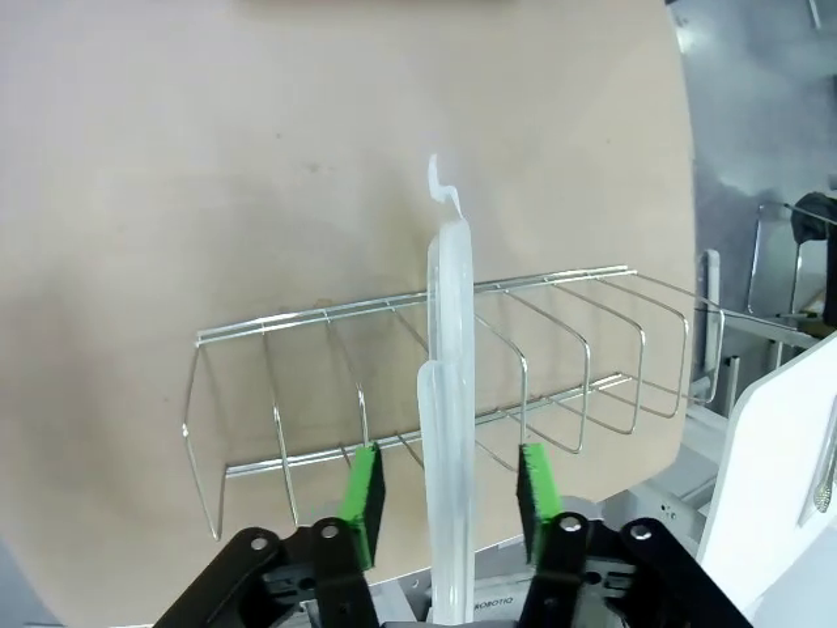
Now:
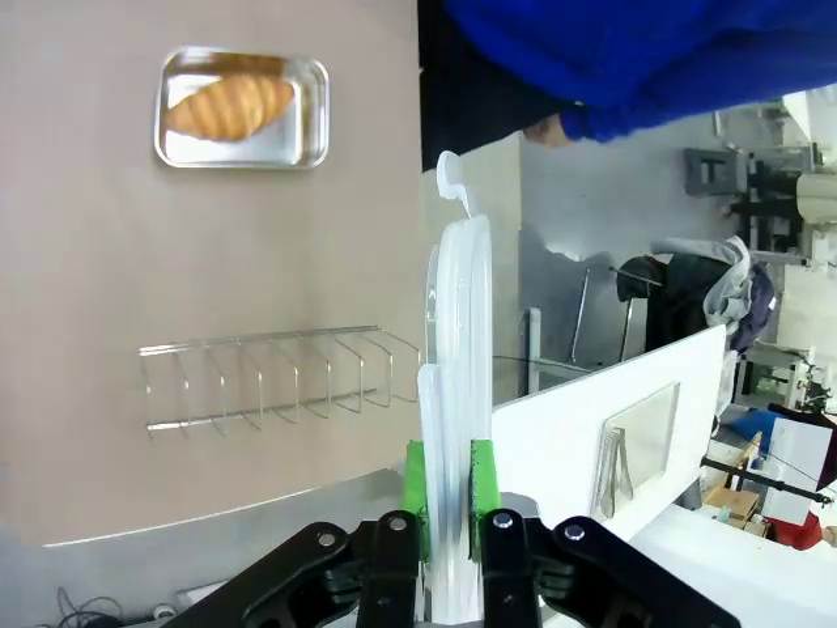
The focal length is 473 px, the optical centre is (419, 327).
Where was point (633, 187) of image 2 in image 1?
[797, 115]
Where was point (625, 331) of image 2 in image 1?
[795, 276]
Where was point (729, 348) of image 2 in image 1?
out of view
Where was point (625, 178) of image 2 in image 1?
[788, 104]
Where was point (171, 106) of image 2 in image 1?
out of view
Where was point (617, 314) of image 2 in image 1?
[789, 257]
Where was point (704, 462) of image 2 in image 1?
out of view
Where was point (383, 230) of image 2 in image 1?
[640, 109]
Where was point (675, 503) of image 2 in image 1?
out of view
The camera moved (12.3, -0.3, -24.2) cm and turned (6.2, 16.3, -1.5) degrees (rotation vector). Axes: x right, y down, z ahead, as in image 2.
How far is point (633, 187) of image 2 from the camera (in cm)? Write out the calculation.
Match in image 1: (797, 115)
Lens distortion: too large to triangulate
Depth by eye ≈ 240.5 cm
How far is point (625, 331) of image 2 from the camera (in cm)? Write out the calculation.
Match in image 1: (795, 276)
Lens distortion: too large to triangulate
Depth by eye ≈ 253.3 cm
